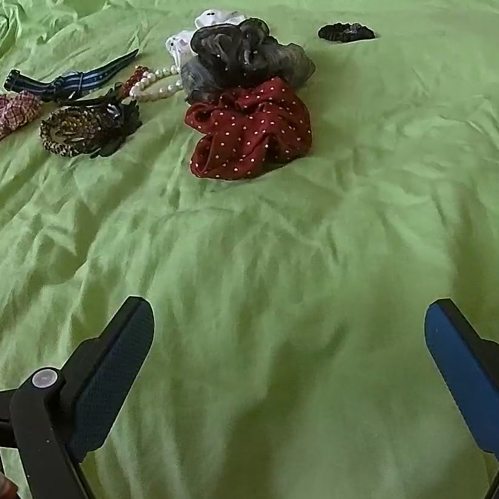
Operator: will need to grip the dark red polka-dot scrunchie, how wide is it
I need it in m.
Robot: 0.072 m.
